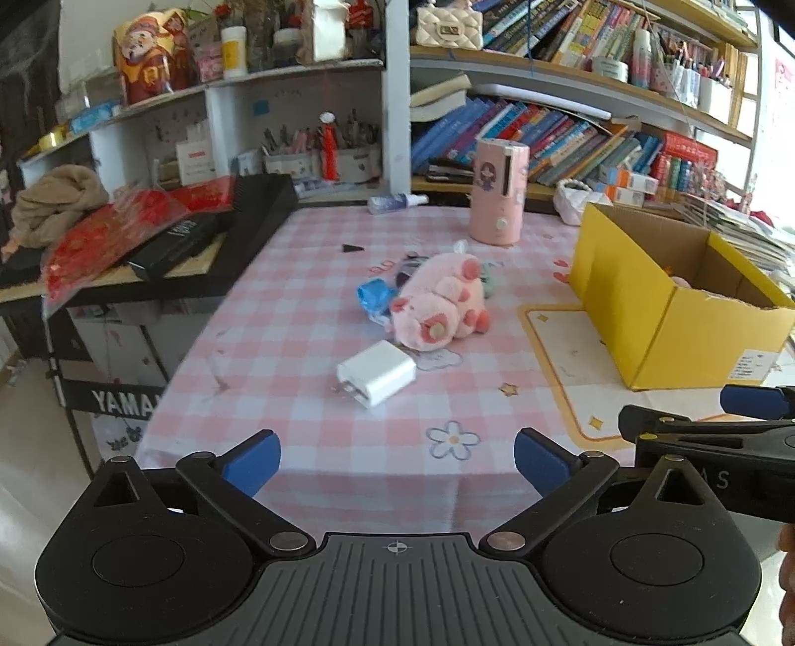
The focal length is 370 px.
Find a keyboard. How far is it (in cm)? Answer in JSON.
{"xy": [124, 403], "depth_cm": 82.7}
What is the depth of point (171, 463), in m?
0.259
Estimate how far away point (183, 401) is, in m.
0.302
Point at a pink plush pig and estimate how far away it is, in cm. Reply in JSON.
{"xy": [438, 311], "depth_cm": 32.9}
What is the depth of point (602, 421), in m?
0.286
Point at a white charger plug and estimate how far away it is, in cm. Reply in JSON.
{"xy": [377, 372], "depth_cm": 29.9}
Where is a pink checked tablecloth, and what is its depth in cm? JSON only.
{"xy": [299, 308], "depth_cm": 41.9}
